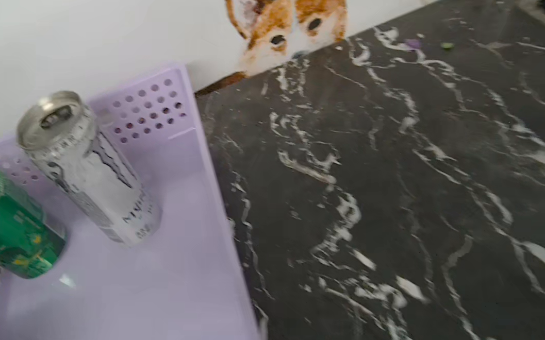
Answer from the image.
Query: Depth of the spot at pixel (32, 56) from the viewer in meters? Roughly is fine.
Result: 0.35 m
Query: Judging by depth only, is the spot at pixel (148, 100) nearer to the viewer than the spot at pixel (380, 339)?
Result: no
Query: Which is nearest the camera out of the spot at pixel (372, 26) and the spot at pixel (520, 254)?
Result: the spot at pixel (520, 254)
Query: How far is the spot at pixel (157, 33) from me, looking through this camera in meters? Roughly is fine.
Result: 0.39 m
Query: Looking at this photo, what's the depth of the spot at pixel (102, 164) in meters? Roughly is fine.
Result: 0.25 m
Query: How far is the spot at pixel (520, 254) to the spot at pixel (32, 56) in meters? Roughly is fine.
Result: 0.48 m
